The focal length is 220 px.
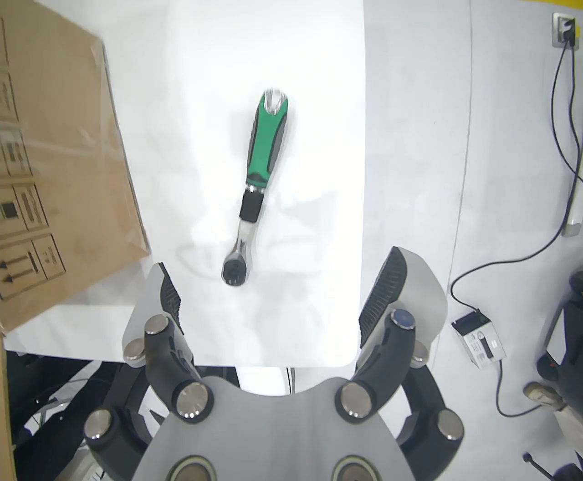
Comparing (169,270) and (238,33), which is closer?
(238,33)

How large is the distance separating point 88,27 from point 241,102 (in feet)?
0.617

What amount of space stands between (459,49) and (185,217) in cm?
103.0

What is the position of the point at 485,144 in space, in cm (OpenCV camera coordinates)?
(71.5, -36.4, 73.0)

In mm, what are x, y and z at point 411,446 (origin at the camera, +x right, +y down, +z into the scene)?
(37, 59, 62)

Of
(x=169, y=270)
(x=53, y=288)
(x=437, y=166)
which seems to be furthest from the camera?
(x=437, y=166)

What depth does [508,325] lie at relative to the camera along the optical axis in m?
0.914

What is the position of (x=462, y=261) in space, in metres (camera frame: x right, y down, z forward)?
(0.708, 0.065, 0.854)

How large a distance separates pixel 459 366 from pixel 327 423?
4.463 ft

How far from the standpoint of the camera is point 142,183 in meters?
0.248

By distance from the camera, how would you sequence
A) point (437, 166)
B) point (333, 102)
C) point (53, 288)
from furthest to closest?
1. point (437, 166)
2. point (333, 102)
3. point (53, 288)

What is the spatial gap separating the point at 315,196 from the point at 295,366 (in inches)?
9.20

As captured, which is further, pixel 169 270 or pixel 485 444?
pixel 485 444

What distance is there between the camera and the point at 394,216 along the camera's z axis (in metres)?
0.836

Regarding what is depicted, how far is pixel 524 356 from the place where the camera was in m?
0.960

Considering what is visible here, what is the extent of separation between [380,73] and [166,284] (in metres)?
0.936

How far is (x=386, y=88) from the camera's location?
0.716 metres

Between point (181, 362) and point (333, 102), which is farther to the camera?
point (333, 102)

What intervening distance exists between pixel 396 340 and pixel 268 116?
7.72 inches

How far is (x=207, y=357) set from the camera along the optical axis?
1.053ft

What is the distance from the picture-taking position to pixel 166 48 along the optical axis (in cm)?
20.2

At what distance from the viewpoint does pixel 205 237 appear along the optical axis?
26.3cm

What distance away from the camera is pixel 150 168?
0.243 m
